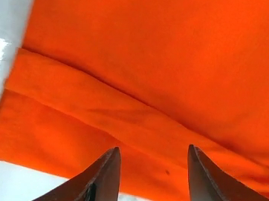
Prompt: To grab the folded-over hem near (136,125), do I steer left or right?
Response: left

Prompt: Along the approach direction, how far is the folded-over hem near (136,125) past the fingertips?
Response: 3.4 inches

